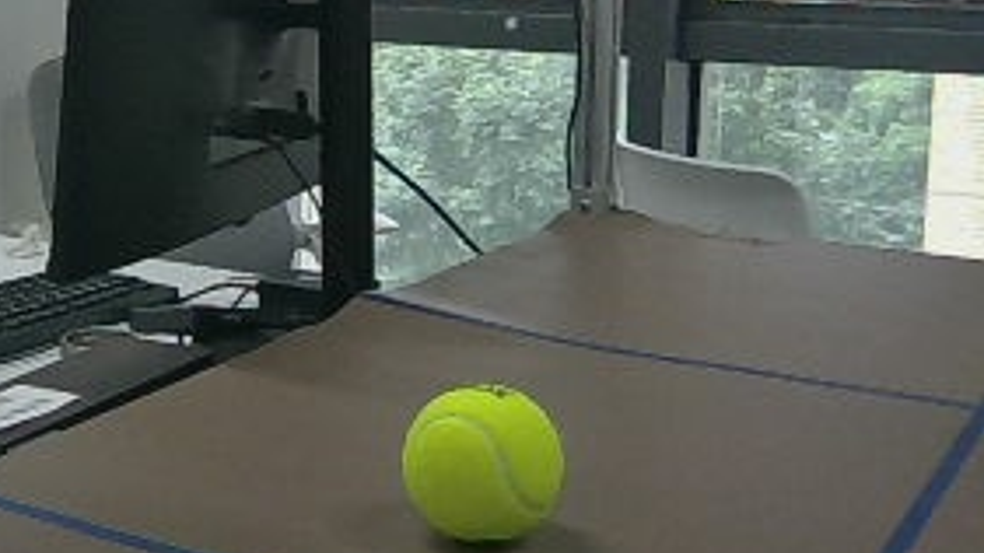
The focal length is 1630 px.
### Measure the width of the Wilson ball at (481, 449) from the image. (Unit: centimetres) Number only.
6.7

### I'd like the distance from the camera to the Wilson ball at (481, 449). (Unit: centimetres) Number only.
67.9

